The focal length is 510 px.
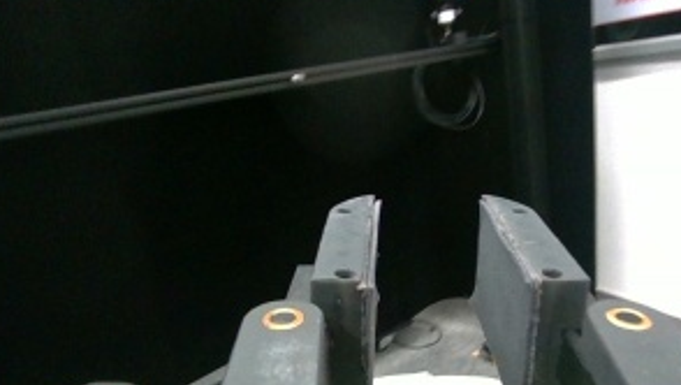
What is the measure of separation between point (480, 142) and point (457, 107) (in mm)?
139

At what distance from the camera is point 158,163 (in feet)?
3.88

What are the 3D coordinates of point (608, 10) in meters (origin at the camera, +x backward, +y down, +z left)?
(-1.487, -0.560, -0.823)

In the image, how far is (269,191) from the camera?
1323 mm

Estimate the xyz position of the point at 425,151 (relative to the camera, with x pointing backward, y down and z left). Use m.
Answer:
(-1.540, -0.124, -0.264)

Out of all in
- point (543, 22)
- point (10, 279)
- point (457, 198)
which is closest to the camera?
point (10, 279)

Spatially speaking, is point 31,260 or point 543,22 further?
point 543,22

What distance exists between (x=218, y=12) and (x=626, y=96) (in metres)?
1.22

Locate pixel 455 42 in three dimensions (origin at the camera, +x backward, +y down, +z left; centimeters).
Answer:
(-147.0, -44.0, -34.1)

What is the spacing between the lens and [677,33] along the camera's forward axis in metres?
1.32

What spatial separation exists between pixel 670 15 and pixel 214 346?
1525 millimetres

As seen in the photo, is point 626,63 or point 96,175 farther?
point 626,63

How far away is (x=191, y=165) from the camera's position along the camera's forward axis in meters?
1.22

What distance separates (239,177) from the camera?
4.196 feet

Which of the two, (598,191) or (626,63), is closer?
(626,63)

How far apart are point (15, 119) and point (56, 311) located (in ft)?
1.35

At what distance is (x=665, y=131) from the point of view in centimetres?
143.3

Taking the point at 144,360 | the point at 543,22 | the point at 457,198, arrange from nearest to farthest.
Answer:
1. the point at 144,360
2. the point at 543,22
3. the point at 457,198

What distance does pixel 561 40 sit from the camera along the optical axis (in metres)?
1.39

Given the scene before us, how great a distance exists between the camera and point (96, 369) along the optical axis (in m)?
1.19

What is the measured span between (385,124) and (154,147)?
62.7 cm

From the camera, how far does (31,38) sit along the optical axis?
1.04 meters

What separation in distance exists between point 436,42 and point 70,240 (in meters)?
1.07
